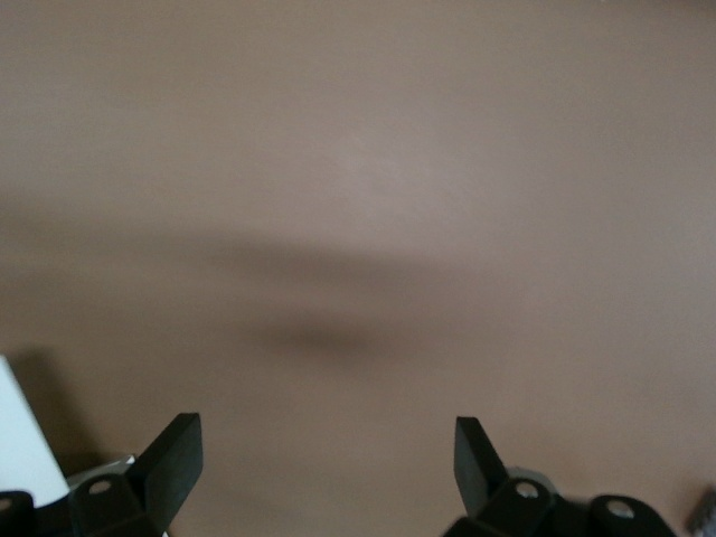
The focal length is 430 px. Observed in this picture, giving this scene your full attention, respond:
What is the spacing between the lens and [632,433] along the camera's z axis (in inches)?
18.44

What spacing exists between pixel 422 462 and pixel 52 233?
458 millimetres

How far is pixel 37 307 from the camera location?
448 millimetres

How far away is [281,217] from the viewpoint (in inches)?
17.16

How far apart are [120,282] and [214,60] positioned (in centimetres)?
24.2

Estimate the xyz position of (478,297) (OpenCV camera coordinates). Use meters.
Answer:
(0.121, 0.028, 0.447)

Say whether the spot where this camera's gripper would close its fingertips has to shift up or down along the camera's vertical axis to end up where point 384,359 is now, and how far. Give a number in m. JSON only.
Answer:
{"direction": "down", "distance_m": 0.034}

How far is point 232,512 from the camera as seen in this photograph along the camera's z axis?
18.96 inches

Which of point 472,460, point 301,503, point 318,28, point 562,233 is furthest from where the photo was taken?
point 301,503

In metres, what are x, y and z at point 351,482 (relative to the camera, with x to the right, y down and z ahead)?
(-0.010, 0.235, 0.477)

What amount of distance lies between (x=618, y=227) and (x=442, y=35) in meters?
0.259

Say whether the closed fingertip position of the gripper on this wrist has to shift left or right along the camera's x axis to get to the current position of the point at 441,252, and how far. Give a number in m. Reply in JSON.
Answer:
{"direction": "right", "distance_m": 0.093}

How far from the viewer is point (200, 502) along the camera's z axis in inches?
18.88

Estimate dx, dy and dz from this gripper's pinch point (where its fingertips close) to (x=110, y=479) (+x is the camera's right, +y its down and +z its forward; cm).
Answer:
(-5.4, -0.6, -5.3)

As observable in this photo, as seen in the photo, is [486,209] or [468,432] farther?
[486,209]

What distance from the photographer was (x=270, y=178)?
1.412 feet

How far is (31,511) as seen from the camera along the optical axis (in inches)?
4.05

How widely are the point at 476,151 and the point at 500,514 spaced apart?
1.248ft

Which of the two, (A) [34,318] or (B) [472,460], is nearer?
(B) [472,460]

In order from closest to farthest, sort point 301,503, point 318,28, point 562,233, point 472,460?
point 472,460 < point 318,28 < point 562,233 < point 301,503

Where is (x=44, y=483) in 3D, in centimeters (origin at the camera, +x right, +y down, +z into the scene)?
(-30.8, 20.8, 41.7)

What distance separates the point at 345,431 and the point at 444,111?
13.67 inches

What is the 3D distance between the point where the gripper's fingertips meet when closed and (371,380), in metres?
0.303

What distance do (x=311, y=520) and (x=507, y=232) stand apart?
1.254 feet

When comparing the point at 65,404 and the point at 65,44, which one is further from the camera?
the point at 65,404

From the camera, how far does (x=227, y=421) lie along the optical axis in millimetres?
466

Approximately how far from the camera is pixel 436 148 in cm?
42.6
